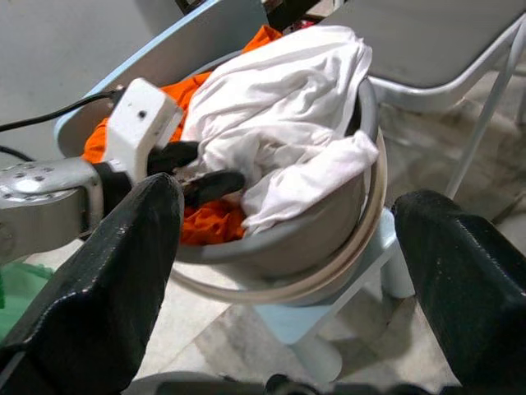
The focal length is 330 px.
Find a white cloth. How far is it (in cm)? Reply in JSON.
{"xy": [269, 115], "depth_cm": 35.8}
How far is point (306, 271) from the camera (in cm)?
37.5
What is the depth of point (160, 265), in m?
0.083
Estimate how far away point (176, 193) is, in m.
0.097
